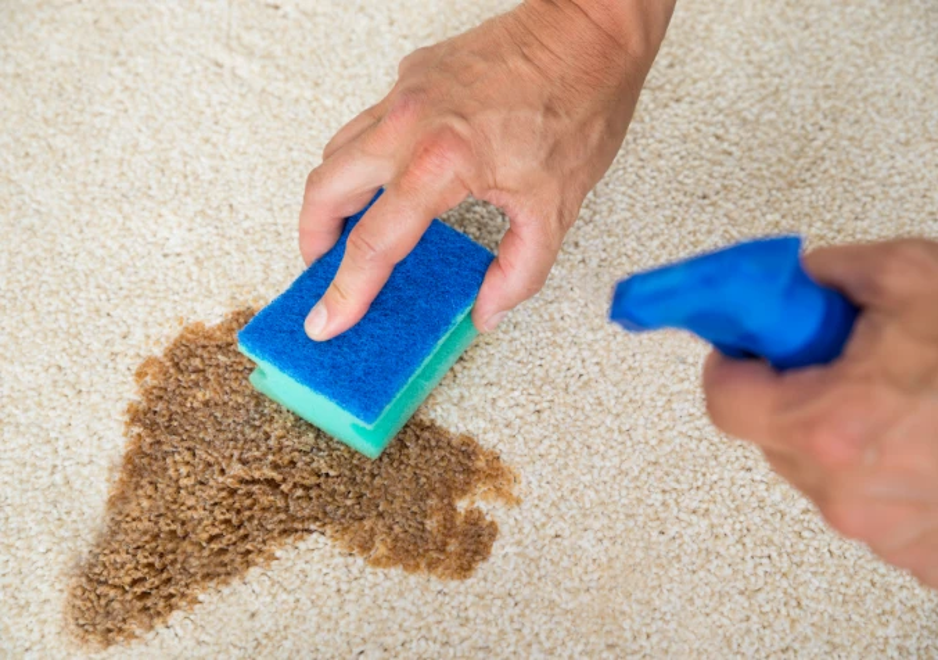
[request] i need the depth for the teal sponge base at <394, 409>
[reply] ~586 millimetres
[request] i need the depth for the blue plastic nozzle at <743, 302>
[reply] ~415 millimetres
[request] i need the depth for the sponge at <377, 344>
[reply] ~579 millimetres
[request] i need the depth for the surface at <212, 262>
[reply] ~664 millimetres
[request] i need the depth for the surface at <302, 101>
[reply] ~718 millimetres
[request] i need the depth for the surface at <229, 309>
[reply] ~650 millimetres
